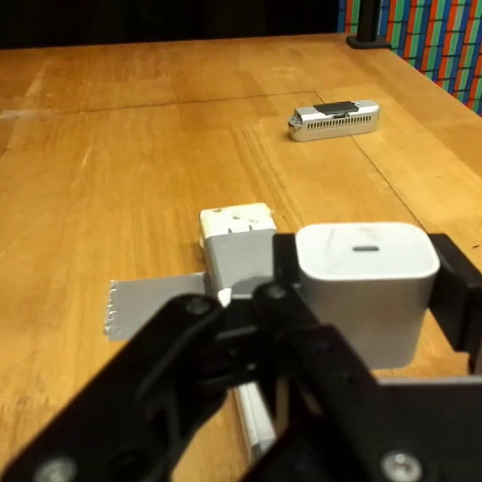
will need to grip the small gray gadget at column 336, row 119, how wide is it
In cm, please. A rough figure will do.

approx. 3 cm

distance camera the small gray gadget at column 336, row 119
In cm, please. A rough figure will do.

approx. 45 cm

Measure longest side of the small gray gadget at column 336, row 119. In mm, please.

approx. 87 mm

